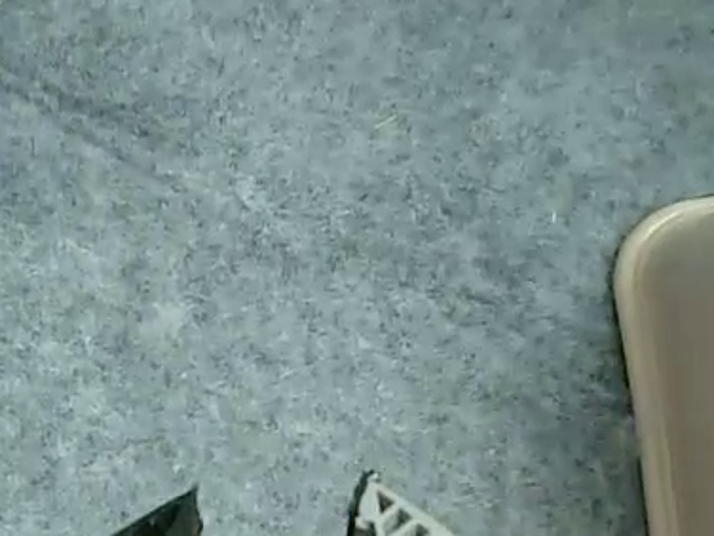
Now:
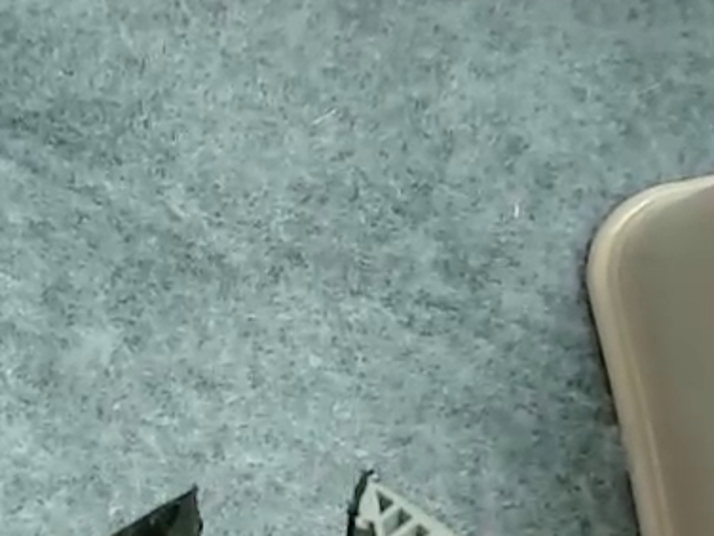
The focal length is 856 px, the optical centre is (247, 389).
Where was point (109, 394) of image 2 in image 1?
[177, 364]
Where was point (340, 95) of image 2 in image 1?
[400, 103]
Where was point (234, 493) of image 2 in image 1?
[284, 458]
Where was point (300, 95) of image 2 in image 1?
[363, 101]
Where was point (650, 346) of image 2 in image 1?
[668, 347]
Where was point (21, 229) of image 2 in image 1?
[105, 210]
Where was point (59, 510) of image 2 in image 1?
[127, 466]
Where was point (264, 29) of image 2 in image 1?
[335, 38]
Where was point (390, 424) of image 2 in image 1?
[428, 404]
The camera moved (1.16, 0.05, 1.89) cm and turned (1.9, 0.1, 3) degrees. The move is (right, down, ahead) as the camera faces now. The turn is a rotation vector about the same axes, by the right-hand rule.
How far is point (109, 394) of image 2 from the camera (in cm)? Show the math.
Match in image 1: (177, 364)
Lens distortion: small
With the camera's turn undone = (177, 364) rotated by (-1.9, -0.1, -3) degrees = (175, 396)
Disparity in x = 175 - 109 = 66 px
Pixels from centre = 175 - 247 = -72 px
Depth = (focal length * move right - pixels from centre * move ahead) / disparity = (856 * 1.16 - (-72) * 1.89) / 66 = (992.96 - (-136.08)) / 66 = 1129.04 / 66 = 17.1 cm
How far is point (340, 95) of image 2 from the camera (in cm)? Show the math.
Match in image 1: (400, 103)
Lens distortion: small
With the camera's turn undone = (400, 103) rotated by (-1.9, -0.1, -3) degrees = (383, 127)
Disparity in x = 383 - 340 = 43 px
Pixels from centre = 383 - 247 = 136 px
Depth = (focal length * move right - pixels from centre * move ahead) / disparity = (856 * 1.16 - 136 * 1.89) / 43 = (992.96 - 257.04) / 43 = 735.92 / 43 = 17.1 cm
